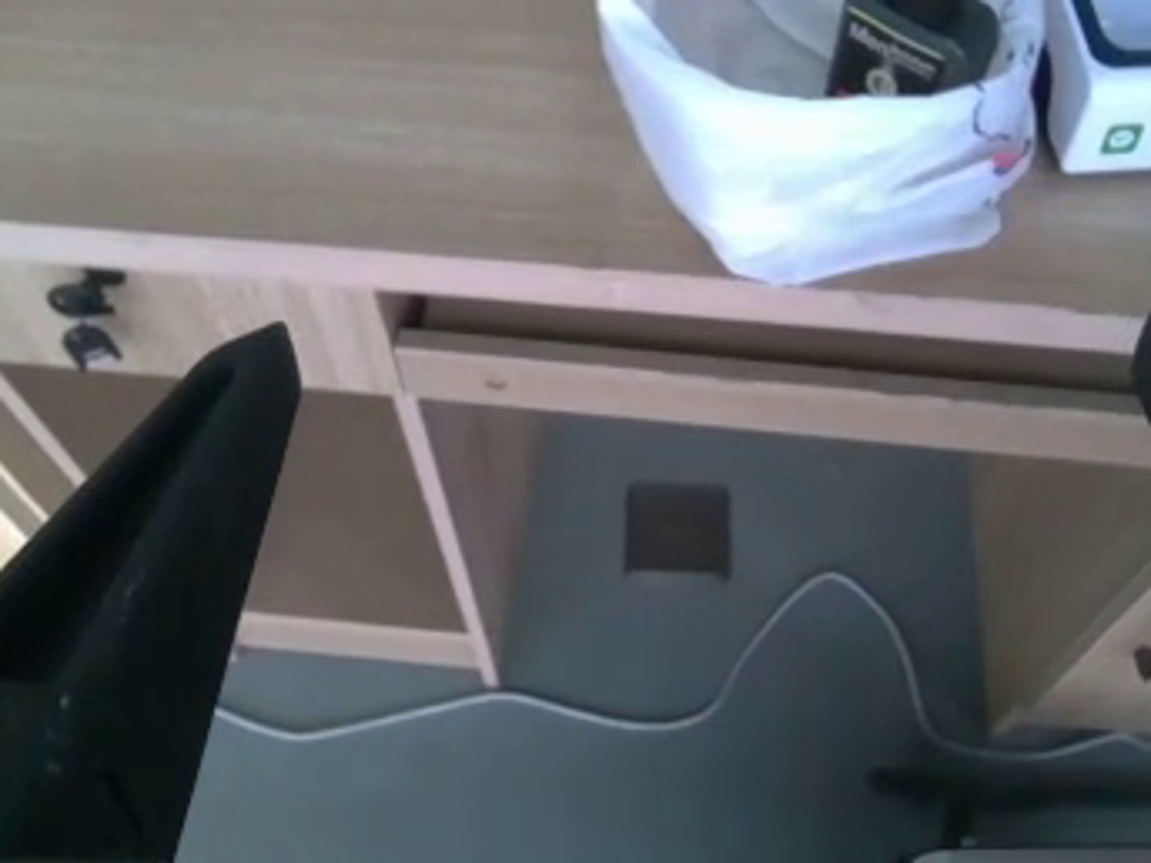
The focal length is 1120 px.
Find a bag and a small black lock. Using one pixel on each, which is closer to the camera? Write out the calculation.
Bag: at (821, 182), depth ~ 43.2 cm
Small black lock: at (85, 342), depth ~ 57.7 cm
Depths: 43.2 < 57.7
Closer to the camera: bag
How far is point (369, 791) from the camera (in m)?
1.05
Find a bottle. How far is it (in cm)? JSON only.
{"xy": [918, 28], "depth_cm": 45.1}
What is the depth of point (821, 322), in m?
0.52
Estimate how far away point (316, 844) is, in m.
1.02
